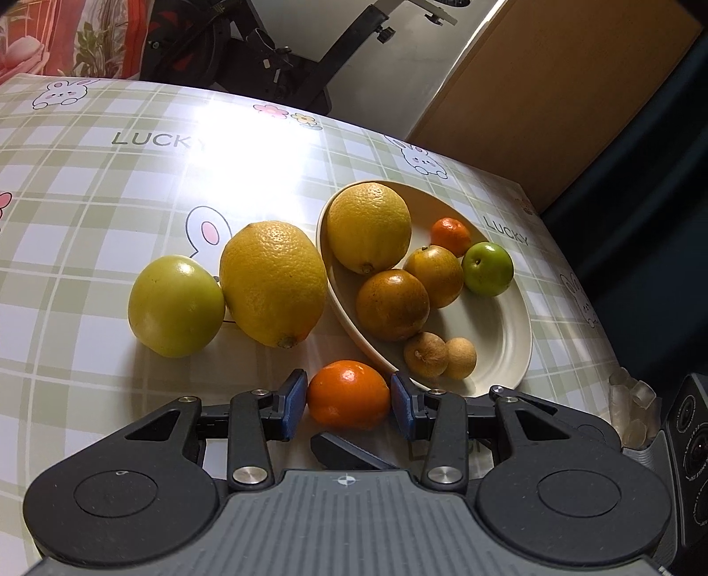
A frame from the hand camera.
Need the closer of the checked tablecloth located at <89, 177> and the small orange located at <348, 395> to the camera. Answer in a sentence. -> In this photo, of the checked tablecloth located at <89, 177> and the small orange located at <348, 395>, the one closer to the camera is the small orange.
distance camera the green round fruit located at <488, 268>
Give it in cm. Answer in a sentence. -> Seen from the camera, the green round fruit located at <488, 268> lies at a depth of 25.0 centimeters.
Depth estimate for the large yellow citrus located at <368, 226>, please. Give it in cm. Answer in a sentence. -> From the viewpoint of this photo, the large yellow citrus located at <368, 226> is 19.1 centimeters away.
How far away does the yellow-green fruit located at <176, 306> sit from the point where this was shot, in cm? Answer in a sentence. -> Looking through the camera, the yellow-green fruit located at <176, 306> is about 12.4 centimeters away.
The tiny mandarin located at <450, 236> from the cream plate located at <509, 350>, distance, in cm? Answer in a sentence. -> The tiny mandarin located at <450, 236> and the cream plate located at <509, 350> sit about 10.7 centimeters from each other.
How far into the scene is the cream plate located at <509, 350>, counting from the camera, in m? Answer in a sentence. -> The cream plate located at <509, 350> appears at a camera distance of 0.243 meters.
